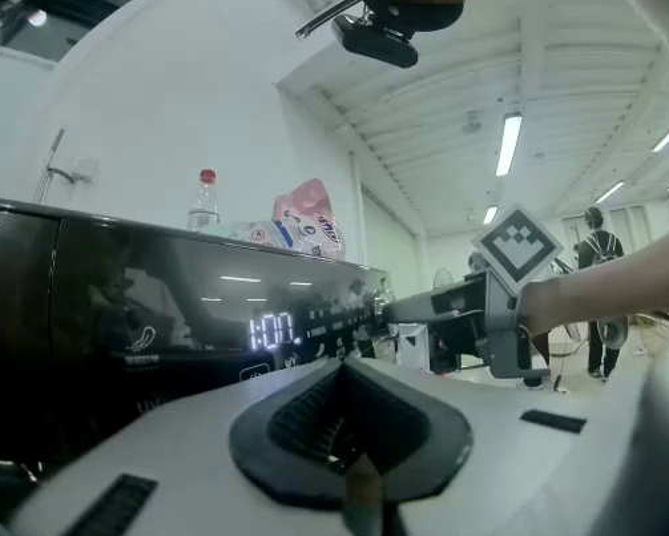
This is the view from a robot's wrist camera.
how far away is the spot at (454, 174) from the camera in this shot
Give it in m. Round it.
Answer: 2.95 m.
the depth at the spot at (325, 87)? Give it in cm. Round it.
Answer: 146 cm.
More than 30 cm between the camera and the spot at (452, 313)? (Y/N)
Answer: N.
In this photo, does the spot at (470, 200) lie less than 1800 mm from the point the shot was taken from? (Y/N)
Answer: N.
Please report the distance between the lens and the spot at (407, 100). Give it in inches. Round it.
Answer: 62 in.
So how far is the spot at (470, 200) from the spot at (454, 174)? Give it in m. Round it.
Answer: 1.34 m.
